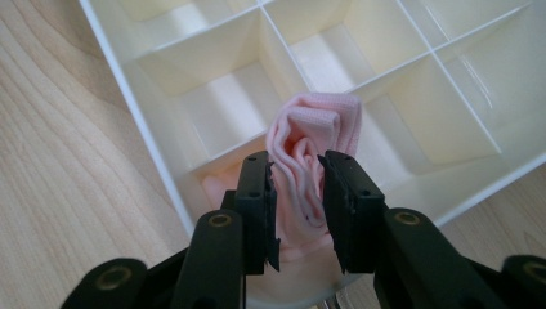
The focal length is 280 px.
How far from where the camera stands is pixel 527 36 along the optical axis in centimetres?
14.9

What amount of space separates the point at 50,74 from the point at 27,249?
104 mm

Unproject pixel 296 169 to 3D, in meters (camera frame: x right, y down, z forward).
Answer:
(0.008, 0.005, 0.090)

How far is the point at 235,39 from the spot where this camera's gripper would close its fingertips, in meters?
0.081

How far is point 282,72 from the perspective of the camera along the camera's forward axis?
0.496 ft

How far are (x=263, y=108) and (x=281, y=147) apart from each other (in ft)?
0.274

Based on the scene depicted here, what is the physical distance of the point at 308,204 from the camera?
91mm

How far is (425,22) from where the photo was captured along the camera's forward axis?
189mm

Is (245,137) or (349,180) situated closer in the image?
(349,180)

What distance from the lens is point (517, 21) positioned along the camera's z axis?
5.90 inches

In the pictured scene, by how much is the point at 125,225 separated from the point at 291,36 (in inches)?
5.82

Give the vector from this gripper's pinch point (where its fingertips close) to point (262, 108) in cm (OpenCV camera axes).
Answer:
(-1.5, -3.5, 6.0)

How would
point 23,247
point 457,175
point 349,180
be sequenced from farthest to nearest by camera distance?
point 23,247 → point 457,175 → point 349,180

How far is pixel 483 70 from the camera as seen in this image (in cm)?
17.6

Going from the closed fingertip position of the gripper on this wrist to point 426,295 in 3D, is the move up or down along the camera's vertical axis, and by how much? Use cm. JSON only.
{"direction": "down", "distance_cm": 1.8}

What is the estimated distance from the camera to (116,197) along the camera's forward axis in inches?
6.30

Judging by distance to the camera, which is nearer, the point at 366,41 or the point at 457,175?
the point at 457,175

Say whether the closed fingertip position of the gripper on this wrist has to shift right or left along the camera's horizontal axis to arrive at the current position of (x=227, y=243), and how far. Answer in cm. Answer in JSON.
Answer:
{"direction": "left", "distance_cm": 1.8}

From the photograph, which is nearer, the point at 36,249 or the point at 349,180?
the point at 349,180

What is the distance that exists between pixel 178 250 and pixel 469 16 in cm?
22.2

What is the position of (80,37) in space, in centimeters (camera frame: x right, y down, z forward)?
(-12.3, -7.5, 17.8)

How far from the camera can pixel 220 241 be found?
60 millimetres

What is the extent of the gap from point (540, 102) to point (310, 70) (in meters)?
0.129

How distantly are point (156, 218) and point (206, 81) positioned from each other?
8.6cm

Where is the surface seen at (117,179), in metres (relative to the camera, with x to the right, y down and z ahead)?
(-0.090, 0.015, 0.162)

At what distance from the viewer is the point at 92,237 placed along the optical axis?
155mm

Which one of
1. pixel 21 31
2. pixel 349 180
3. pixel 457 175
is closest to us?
pixel 349 180
